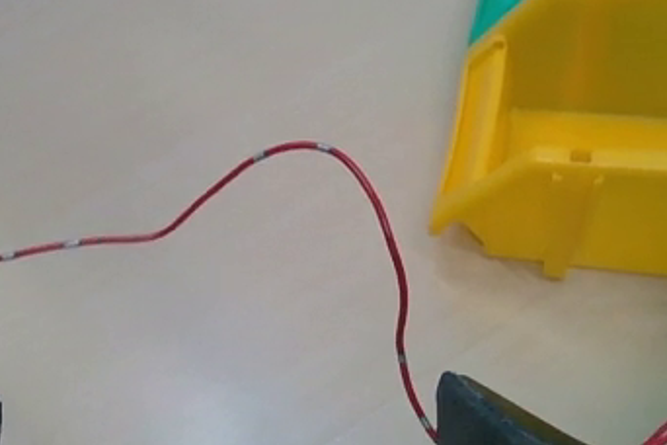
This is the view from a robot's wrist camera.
The yellow bin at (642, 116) sits on which side of the fingers, left or right? Answer: right
How far must the end effector move forward until its tips are level with the yellow bin? Give it in cm. Answer: 23.6 centimetres
